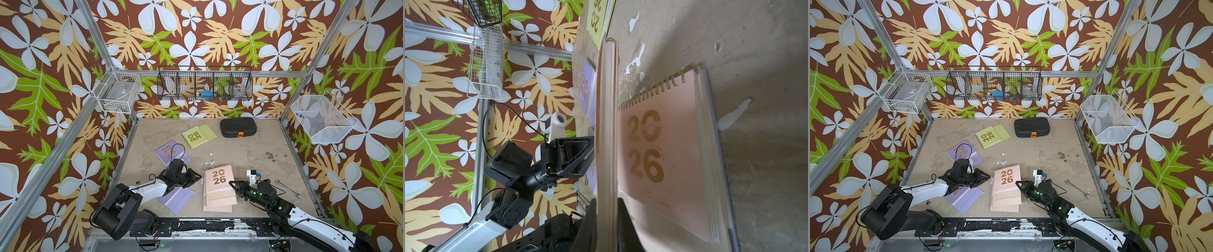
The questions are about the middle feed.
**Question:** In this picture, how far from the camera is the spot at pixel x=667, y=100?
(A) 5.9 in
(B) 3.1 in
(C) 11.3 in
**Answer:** A

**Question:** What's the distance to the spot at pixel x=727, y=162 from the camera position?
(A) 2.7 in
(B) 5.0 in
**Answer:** B

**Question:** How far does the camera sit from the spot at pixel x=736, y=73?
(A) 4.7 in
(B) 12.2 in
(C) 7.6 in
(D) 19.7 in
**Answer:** A

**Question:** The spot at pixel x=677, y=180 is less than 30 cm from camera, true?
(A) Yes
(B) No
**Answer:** A

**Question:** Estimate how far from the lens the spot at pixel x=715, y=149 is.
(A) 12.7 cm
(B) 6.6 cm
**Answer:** A

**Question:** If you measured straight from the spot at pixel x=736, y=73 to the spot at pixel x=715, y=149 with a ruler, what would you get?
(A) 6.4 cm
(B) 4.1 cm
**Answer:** A

